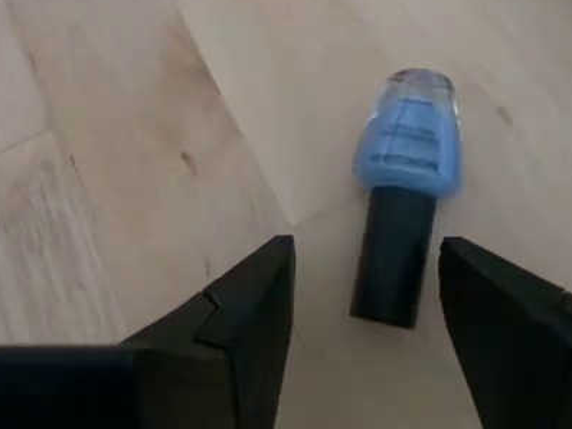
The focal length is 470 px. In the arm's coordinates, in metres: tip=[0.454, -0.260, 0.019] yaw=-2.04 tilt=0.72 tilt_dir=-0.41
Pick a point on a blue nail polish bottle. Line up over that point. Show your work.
Blue nail polish bottle: pixel (404, 205)
Spot straight below the gripper: (365, 251)
Offset right in the image ≈ 0.008 m
Offset up in the image ≈ 0.009 m
Image right, in the arm's axes = (cos(yaw), sin(yaw)) = (cos(-2.04), sin(-2.04)) = (-0.452, -0.892)
Image up, in the arm's axes = (-sin(yaw), cos(yaw)) = (0.892, -0.452)
Move = offset right × image right + offset up × image up = 0.008 × (-0.452, -0.892) + 0.009 × (0.892, -0.452) = (0.004, -0.011) m
Target = tip + move = (0.454, -0.260) + (0.004, -0.011) = (0.458, -0.271) m
Distance to move = √(0.004² + (-0.011)²) = 0.012 m
Lined up before the move (within 0.02 m)? 0.012 < 0.02, so yes
